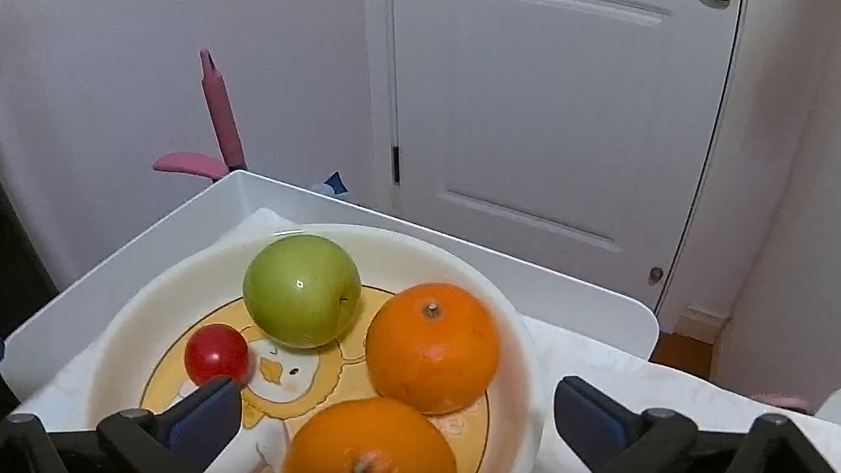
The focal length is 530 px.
Would a robot that believes the big orange at column 431, row 341 is further left than the green fruit at column 303, row 281 in this view be mistaken?
a. yes
b. no
Answer: a
If you stuck a marker halfway between the red fruit at column 217, row 348 and the big orange at column 431, row 341, which side of the marker would the big orange at column 431, row 341 be on, left or right?
a. left
b. right
Answer: b
Which side of the photo is the red fruit at column 217, row 348 not on, left or right?
a. right
b. left
Answer: a
